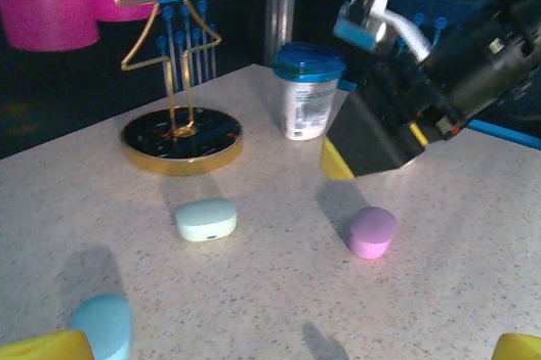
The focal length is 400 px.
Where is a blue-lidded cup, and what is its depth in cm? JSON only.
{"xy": [310, 69], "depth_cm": 49.4}
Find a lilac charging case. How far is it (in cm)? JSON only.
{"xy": [374, 224], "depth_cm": 38.0}
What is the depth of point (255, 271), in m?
0.360
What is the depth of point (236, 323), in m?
0.314
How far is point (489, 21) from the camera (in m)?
0.245
